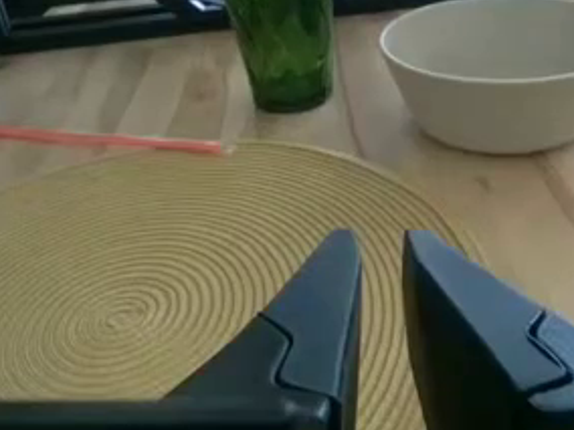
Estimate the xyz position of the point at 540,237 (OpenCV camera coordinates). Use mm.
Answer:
(136, 12, 347)

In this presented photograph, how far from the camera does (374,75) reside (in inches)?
21.87

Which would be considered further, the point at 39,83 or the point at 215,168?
the point at 39,83

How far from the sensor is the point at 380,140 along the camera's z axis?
1.501 feet

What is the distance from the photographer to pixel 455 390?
0.081 metres

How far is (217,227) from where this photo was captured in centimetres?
39.2

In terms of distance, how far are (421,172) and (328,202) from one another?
66 millimetres

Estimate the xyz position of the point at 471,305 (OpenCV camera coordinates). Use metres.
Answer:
(0.022, 0.011, 0.078)

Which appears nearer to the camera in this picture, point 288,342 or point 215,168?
point 288,342

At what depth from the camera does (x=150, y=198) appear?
0.428 meters

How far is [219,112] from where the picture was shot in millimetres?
531

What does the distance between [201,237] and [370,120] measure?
172 millimetres

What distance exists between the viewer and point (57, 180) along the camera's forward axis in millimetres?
467

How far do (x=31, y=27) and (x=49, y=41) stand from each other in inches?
1.62

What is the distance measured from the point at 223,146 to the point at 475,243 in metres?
0.204

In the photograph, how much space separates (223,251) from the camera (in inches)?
14.66

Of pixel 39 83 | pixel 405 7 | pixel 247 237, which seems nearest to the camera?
pixel 247 237

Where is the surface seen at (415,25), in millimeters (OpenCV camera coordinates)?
(95, -140, 471)

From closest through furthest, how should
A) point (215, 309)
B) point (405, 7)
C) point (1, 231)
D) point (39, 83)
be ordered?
point (215, 309), point (1, 231), point (39, 83), point (405, 7)

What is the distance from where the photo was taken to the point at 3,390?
30.8 centimetres

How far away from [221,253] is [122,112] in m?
0.237

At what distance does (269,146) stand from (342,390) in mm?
400

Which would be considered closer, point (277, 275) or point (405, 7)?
point (277, 275)
